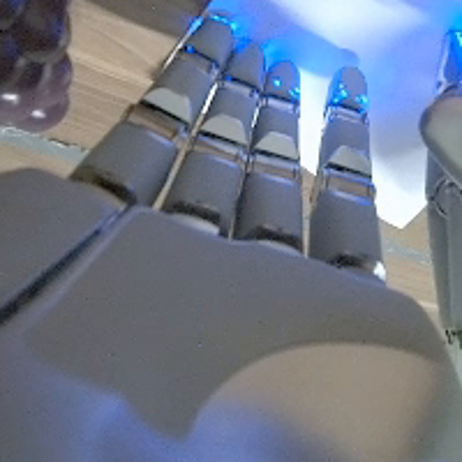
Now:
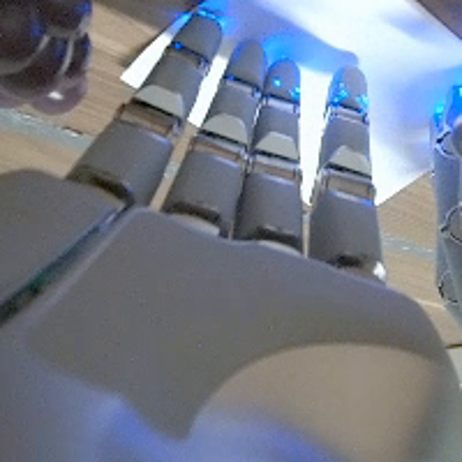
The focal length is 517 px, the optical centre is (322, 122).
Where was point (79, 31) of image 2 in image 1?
[58, 53]
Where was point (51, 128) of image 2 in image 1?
[38, 140]
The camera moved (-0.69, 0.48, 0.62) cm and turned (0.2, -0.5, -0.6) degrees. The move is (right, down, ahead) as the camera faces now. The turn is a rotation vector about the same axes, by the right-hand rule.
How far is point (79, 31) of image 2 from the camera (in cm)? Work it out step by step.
Match in image 1: (58, 53)
Lens distortion: small, but non-square pixels can throw off triangulation
Depth ~ 13.4 cm
